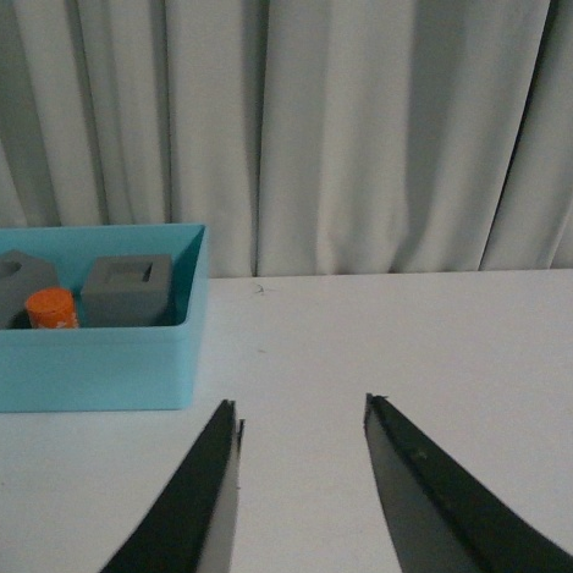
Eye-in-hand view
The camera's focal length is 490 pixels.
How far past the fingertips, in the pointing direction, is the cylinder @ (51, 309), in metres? 0.336 m
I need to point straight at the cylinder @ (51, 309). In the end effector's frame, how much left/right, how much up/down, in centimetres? 19.8 cm left; 18.2 cm down
